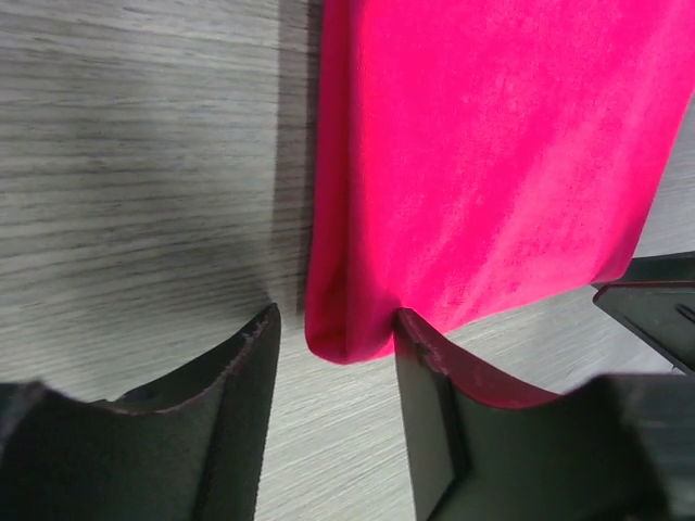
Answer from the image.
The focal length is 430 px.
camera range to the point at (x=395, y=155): 135 mm
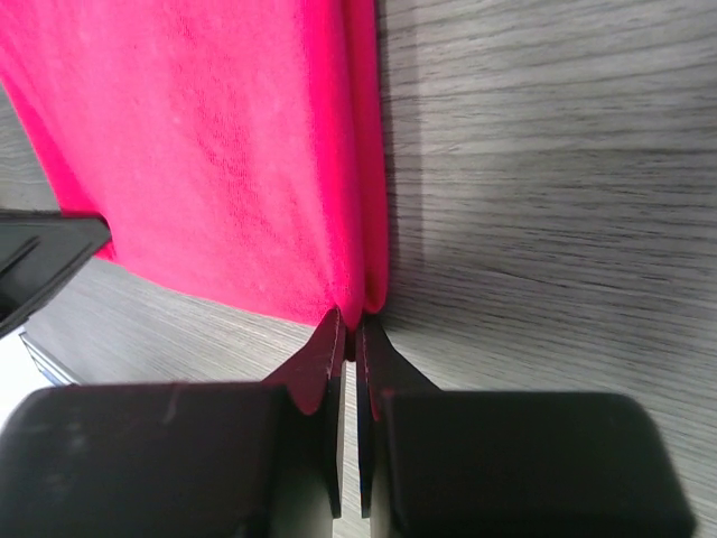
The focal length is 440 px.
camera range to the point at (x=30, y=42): 203 mm
